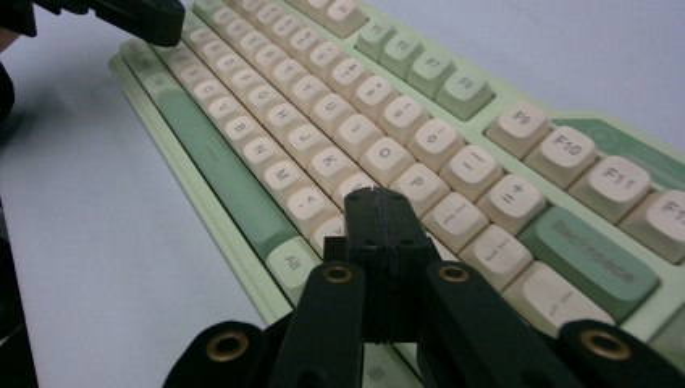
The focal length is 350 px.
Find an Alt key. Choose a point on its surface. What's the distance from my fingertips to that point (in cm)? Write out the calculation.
Where the fingertips would meet: pixel (369, 214), depth: about 11.2 cm
Alt key: pixel (285, 261), depth: about 13.0 cm
Forward = object depth - fingertip depth = 13.0 - 11.2 = 1.8 cm
Right of the fingertips: about -3.0 cm
Down from the fingertips: about 1.8 cm
Distance = sqrt(forward^2 + right^2 + down^2) = sqrt(1.8^2 + (-3.0)^2 + 1.8^2) = 3.9 cm
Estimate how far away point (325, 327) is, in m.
0.055
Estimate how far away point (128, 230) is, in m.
0.184
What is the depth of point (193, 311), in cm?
15.4
